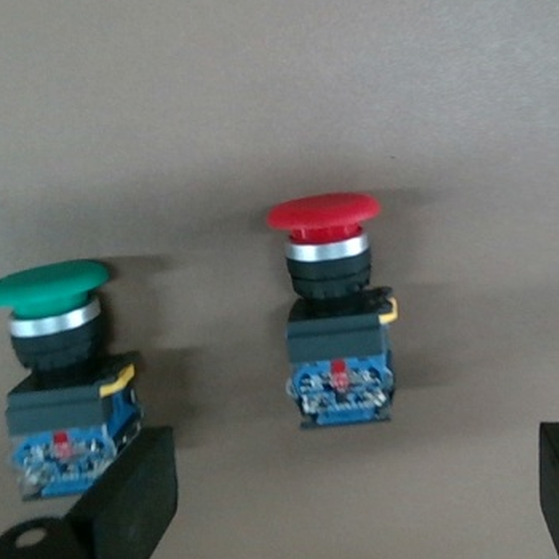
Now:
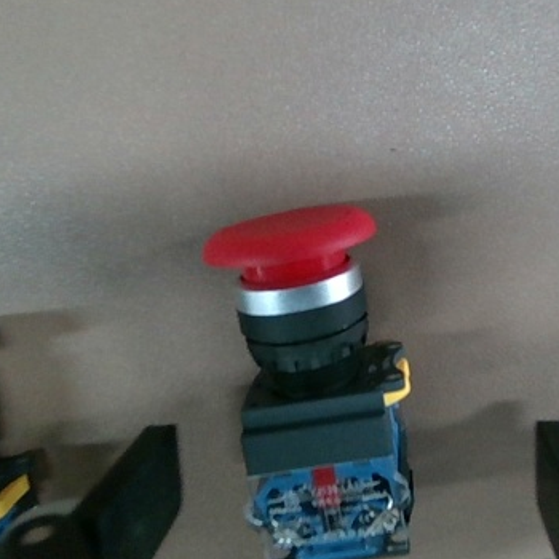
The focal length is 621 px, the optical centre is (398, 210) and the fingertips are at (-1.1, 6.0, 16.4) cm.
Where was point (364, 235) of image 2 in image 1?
[373, 214]
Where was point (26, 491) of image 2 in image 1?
[132, 375]
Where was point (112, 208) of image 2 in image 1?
[197, 186]
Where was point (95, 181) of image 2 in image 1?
[185, 167]
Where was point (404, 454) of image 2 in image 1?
[390, 360]
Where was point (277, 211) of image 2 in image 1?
[313, 194]
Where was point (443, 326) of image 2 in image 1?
[421, 278]
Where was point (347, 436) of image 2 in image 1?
[354, 341]
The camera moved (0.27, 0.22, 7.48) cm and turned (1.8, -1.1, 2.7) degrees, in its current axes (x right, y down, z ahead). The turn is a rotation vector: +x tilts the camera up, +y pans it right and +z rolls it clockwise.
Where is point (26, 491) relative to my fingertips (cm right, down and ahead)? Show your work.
Same point in image 1: (132, 375)
Lens distortion: small
With the camera's turn undone = (132, 375) rotated by (-1.8, 1.1, -2.7) degrees = (152, 407)
Disparity in x = 152 − 26 = 126 px
Pixels from centre = 152 − 398 = -246 px
Depth = (focal length × move right − pixels from centre × move ahead) ÷ disparity = (621 × 0.27 − (-246) × 7.48) ÷ 126 = (167.67 − (-1840.08)) ÷ 126 = 2007.75 ÷ 126 = 15.9 cm
Right of the camera = (x − centre x) × depth ÷ focal length = (26 − 398) × 15.9 ÷ 621 = -9.5 cm
Down from the camera = (y − centre y) × depth ÷ focal length = (491 − 210) × 15.9 ÷ 621 = 7.2 cm
Offset = (right, down, depth) − fingertips = (-9.5, 7.2, 15.9) − (-1.1, 6.0, 16.4) = (-8.4, 1.2, -0.5) cm
Is that point where the fingertips would close? no
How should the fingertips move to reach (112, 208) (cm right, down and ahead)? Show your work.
Same point in image 1: (197, 186)
Lens distortion: small
With the camera's turn undone = (197, 186) rotated by (-1.8, 1.1, -2.7) degrees = (210, 215)
Disparity in x = 210 − 112 = 98 px
Pixels from centre = 210 − 398 = -188 px
Depth = (focal length × move right − pixels from centre × move ahead) ÷ disparity = (621 × 0.27 − (-188) × 7.48) ÷ 98 = (167.67 − (-1406.24)) ÷ 98 = 1573.91 ÷ 98 = 16.1 cm
Right of the camera = (x − centre x) × depth ÷ focal length = (112 − 398) × 16.1 ÷ 621 = -7.4 cm
Down from the camera = (y − centre y) × depth ÷ focal length = (208 − 210) × 16.1 ÷ 621 = -0.1 cm
Offset = (right, down, depth) − fingertips = (-7.4, -0.1, 16.1) − (-1.1, 6.0, 16.4) = (-6.3, -6.1, -0.3) cm
Is that point where the fingertips would close? no
